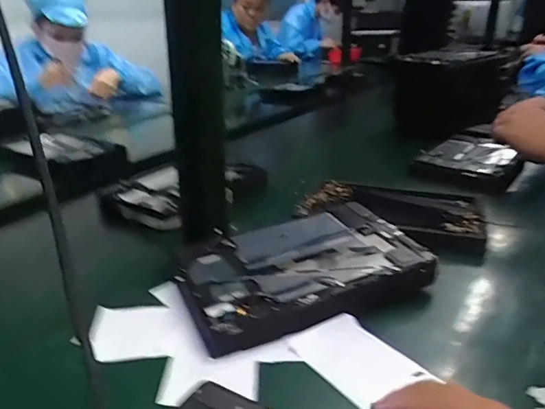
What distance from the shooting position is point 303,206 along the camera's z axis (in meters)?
0.642

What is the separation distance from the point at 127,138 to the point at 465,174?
3.784 ft

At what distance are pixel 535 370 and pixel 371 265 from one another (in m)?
0.161

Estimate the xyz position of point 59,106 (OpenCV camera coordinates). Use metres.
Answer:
(-0.581, -0.267, 1.263)

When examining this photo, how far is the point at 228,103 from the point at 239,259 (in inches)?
53.21

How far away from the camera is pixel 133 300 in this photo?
2.482ft

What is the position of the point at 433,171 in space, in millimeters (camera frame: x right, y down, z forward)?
(274, -55, 788)

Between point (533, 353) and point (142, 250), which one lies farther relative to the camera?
point (142, 250)

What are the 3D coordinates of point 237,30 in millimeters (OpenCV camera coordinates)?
(-154, -757, 2017)

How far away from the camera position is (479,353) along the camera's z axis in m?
0.393

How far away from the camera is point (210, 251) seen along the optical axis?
489 mm

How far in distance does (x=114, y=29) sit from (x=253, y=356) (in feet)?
4.928

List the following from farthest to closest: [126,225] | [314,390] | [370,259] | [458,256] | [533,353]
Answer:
[126,225], [458,256], [370,259], [533,353], [314,390]

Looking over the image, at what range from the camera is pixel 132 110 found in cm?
152.9

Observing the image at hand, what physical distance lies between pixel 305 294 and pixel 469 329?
0.155 m

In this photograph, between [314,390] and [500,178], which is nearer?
[314,390]

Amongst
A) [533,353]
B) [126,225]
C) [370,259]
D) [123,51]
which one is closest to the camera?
[533,353]

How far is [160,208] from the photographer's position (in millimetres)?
639

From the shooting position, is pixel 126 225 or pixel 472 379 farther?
pixel 126 225

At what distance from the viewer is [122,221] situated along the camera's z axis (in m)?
0.676

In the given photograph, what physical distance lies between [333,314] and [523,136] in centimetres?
40.2

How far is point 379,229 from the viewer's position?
1.716 ft

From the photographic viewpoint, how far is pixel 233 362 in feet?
1.266
